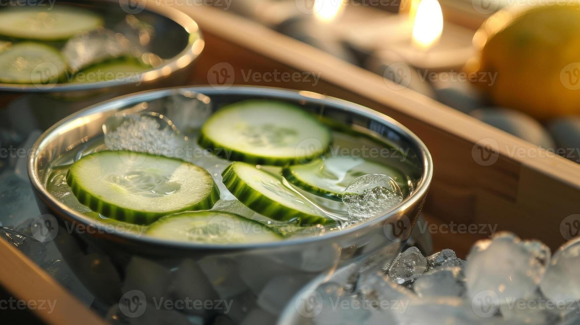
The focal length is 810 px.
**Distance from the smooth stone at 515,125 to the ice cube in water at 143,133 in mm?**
around 165mm

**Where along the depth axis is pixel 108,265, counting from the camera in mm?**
around 225mm

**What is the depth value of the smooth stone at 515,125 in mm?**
around 355mm

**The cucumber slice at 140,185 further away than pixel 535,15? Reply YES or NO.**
NO

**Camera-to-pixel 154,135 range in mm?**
around 291mm

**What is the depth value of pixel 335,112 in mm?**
around 307mm

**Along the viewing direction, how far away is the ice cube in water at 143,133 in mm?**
around 289mm

